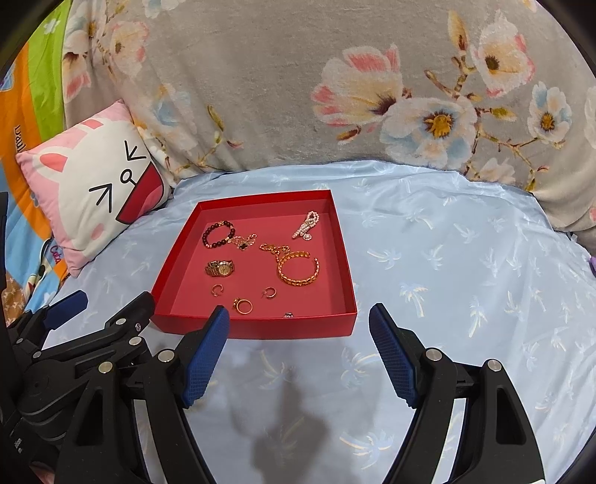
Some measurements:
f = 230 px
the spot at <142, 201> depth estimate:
470 mm
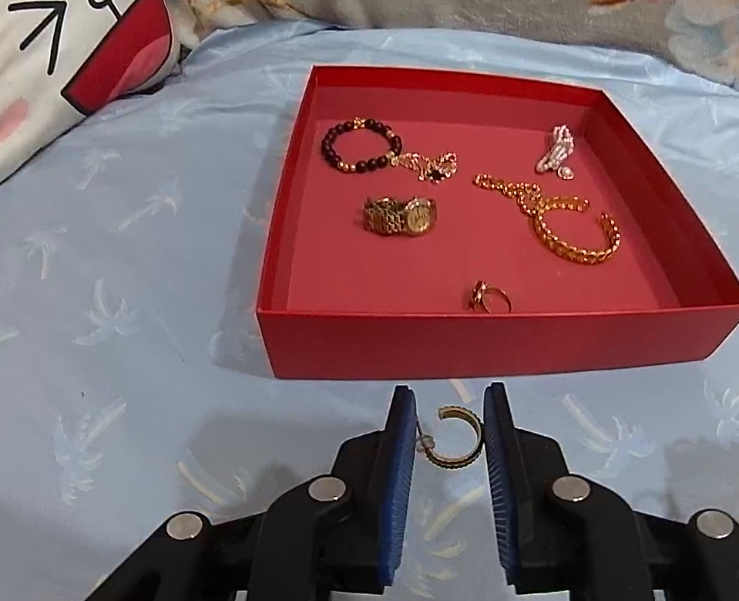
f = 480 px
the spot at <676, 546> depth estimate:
60 mm
